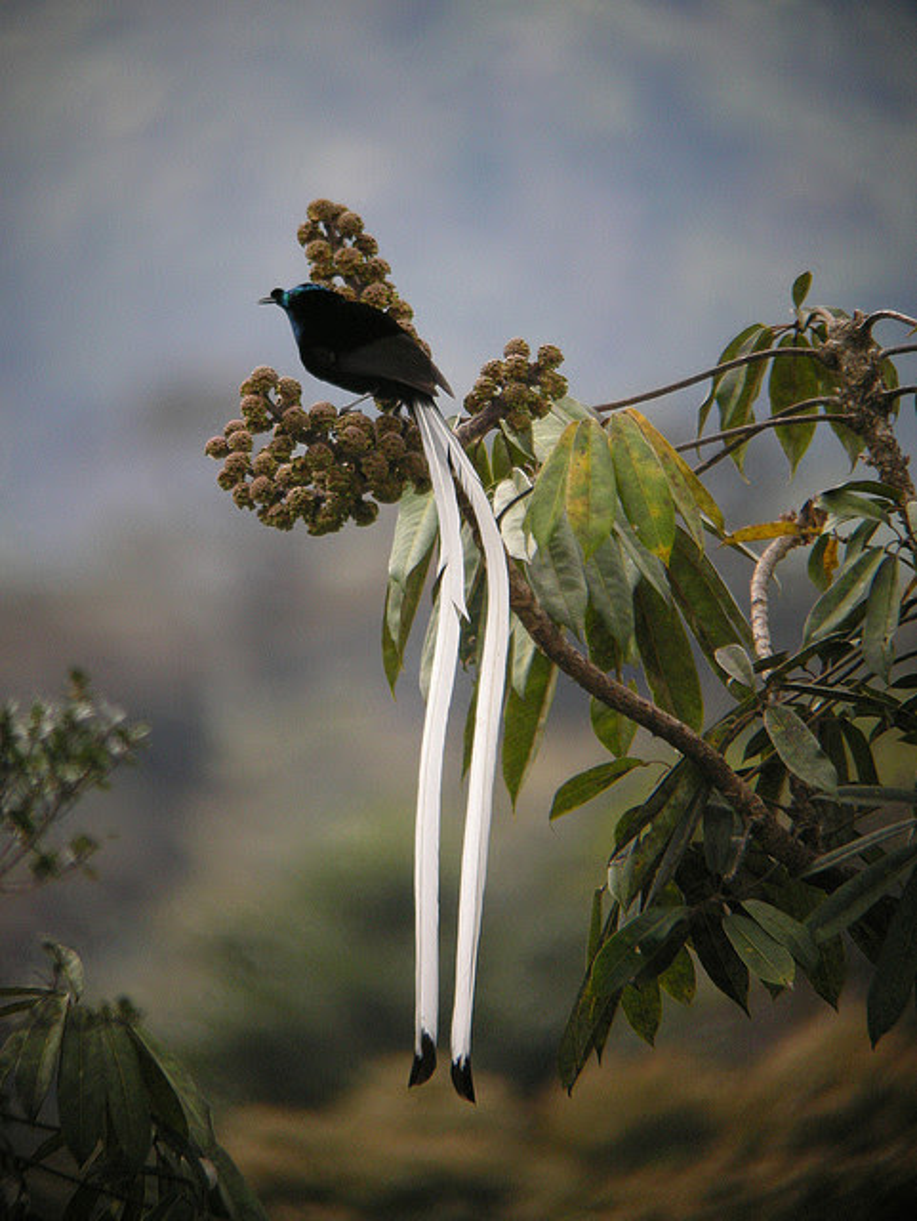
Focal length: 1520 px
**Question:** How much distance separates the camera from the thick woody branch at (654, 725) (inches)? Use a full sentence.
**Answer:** In this image, the depth of the thick woody branch at (654, 725) is roughly 63.1 inches.

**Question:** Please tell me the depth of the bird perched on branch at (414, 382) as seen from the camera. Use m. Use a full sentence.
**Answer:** Looking through the camera, the bird perched on branch at (414, 382) is about 1.504 metres away.

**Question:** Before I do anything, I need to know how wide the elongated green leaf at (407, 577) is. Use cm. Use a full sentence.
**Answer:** The real-world width of the elongated green leaf at (407, 577) is close to 4.2 centimetres.

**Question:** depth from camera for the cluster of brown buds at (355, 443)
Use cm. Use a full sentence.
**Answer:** Along the camera's viewing axis, the cluster of brown buds at (355, 443) is 145.0 centimetres out.

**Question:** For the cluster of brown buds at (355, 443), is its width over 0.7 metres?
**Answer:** no

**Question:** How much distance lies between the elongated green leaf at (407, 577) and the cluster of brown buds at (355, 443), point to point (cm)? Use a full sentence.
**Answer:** The estimated distance from the cluster of brown buds at (355, 443) to the elongated green leaf at (407, 577) is 27.2 centimetres.

